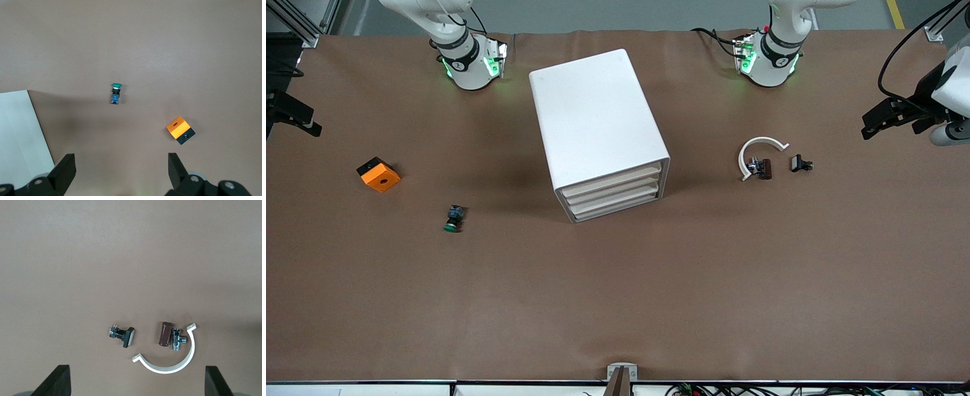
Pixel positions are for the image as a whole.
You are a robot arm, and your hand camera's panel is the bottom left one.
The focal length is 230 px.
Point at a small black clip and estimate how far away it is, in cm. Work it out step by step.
Pixel: (122, 334)
Opposite edges: (109, 335), (132, 337)
Size in the image = sqrt((132 - 109)^2 + (337 - 335)^2) = 23 px
Physical size ≈ 6.4 cm
Distance = focal length * physical size / size in the image = 230 * 6.4 / 23 = 64.0 cm
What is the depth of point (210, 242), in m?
0.586
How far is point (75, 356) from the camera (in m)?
0.663
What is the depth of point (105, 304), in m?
0.630
